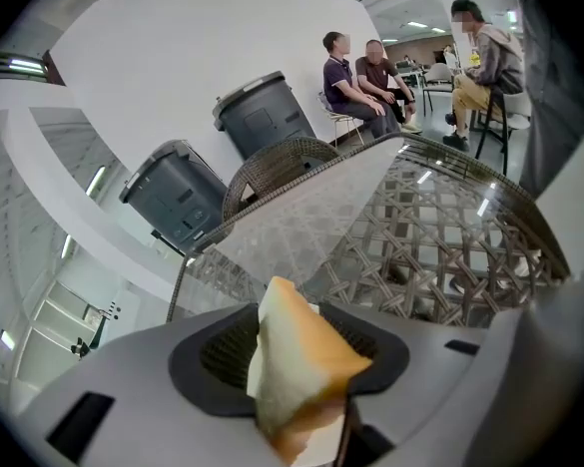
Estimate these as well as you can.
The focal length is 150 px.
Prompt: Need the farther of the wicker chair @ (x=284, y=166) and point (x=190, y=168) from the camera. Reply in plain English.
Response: Point (x=190, y=168) is further.

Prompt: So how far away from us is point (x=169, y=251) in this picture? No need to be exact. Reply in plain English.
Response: About 2351 millimetres.

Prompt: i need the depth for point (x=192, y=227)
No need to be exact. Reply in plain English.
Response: Point (x=192, y=227) sits about 953 millimetres away.

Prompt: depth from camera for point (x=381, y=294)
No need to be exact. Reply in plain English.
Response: Approximately 135 millimetres.

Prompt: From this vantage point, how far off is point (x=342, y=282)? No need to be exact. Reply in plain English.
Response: I'd estimate 164 millimetres.

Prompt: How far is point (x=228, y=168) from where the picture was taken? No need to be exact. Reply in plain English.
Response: 1580 millimetres.

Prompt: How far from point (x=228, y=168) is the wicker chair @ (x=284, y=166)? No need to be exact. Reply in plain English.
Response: Somewhere around 1238 millimetres.

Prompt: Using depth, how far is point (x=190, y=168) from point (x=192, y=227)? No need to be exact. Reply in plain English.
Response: Around 412 millimetres, point to point.

